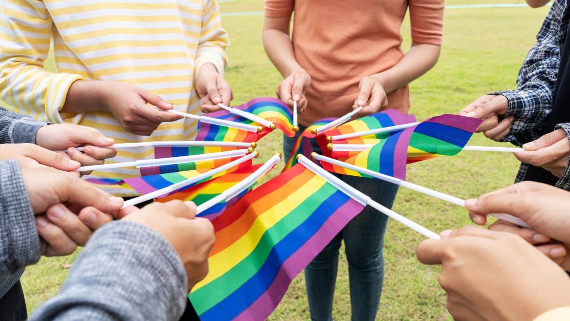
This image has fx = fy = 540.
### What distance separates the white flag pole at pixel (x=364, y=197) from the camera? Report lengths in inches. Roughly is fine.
22in.

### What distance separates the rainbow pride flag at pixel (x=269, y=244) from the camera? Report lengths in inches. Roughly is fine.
22in.

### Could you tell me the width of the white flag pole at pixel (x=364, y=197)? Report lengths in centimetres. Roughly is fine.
1cm.

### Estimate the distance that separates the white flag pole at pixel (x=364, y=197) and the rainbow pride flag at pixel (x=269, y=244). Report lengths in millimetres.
113mm.

